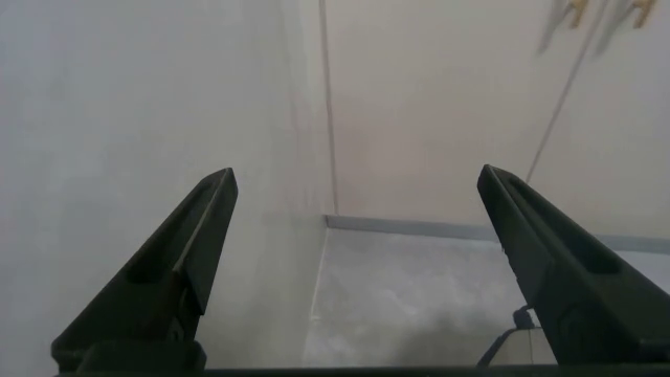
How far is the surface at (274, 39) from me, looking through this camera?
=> 0.442 m.
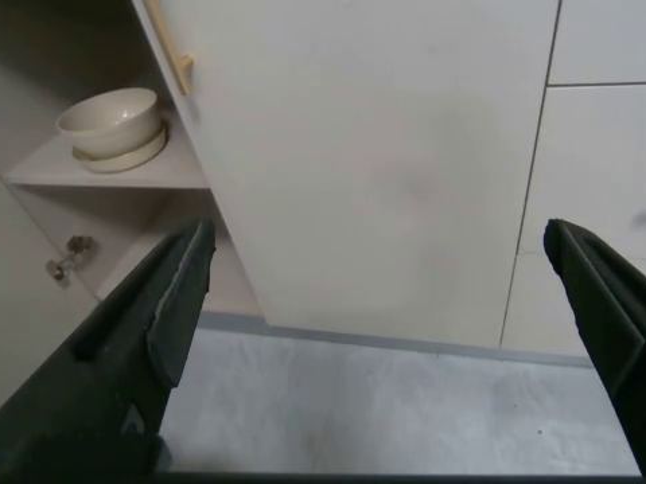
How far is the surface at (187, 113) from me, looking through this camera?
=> 0.529 m.
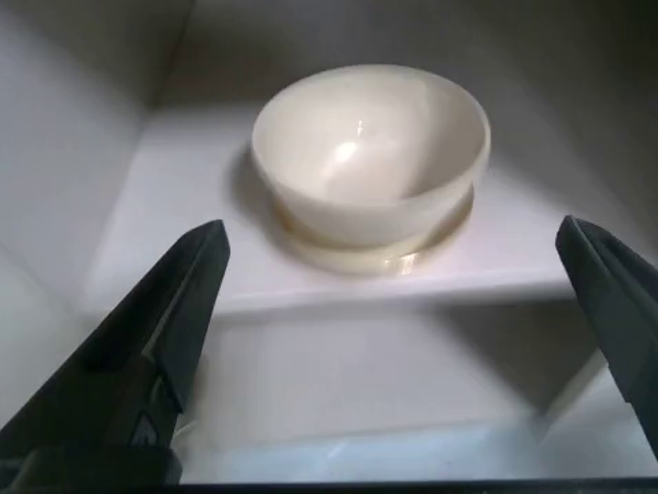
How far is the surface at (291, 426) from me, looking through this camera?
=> 0.543 m.
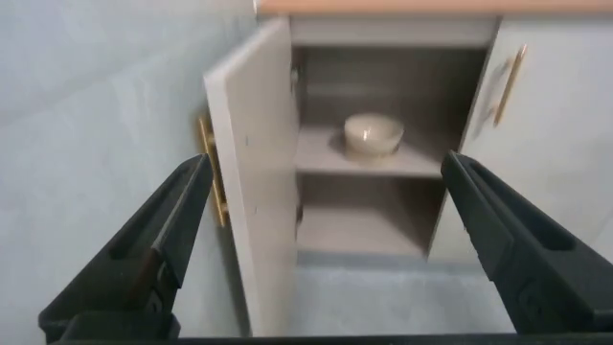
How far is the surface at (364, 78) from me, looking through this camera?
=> 1.140 m.
